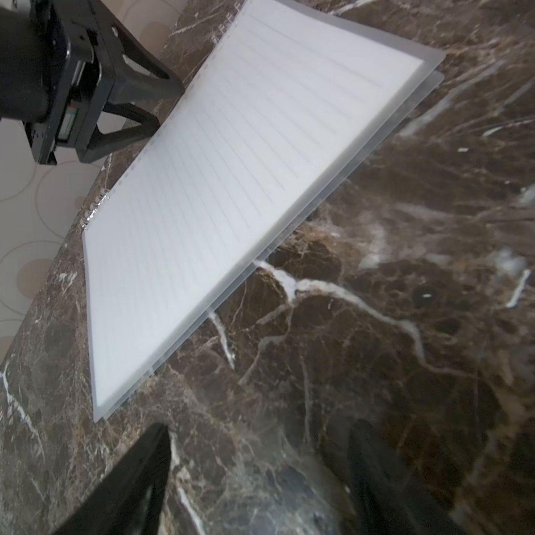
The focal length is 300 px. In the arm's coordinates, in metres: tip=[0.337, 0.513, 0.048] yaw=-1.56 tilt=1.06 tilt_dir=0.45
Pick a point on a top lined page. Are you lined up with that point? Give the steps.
Top lined page: at (297, 86)
Where the gripper would land, going straight down: (304, 433)
Gap right in the image ≈ 0.010 m (as if seen from straight overhead; perspective puts the point's pixel left of the landing spot)
Gap up in the image ≈ 0.176 m
Image right, in the arm's axes = (cos(yaw), sin(yaw)) = (cos(-1.56), sin(-1.56)) = (0.011, -1.000)
Image up, in the arm's axes = (-sin(yaw), cos(yaw)) = (1.000, 0.011)
Move = gap right × image right + gap up × image up = 0.010 × (0.011, -1.000) + 0.176 × (1.000, 0.011) = (0.176, -0.008) m
Target = tip + move = (0.337, 0.513) + (0.176, -0.008) = (0.513, 0.505) m
Length of the move = √(0.176² + (-0.008)²) = 0.176 m
Lined up (within 0.02 m)? 0.176 ≥ 0.02, so no
